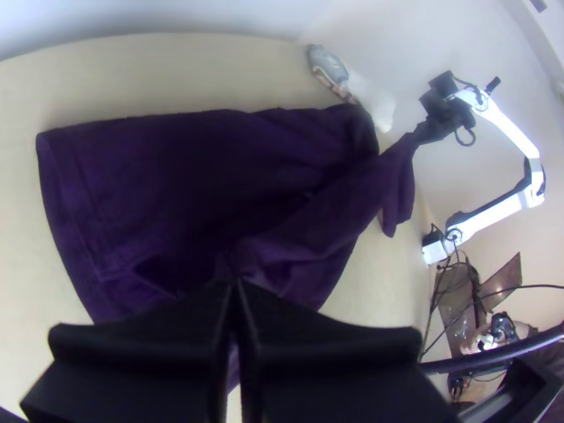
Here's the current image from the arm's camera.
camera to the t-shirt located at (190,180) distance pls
Approximately 23.2 centimeters.

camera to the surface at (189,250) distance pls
Approximately 20.6 centimeters.

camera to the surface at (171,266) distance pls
Approximately 19.3 centimeters.

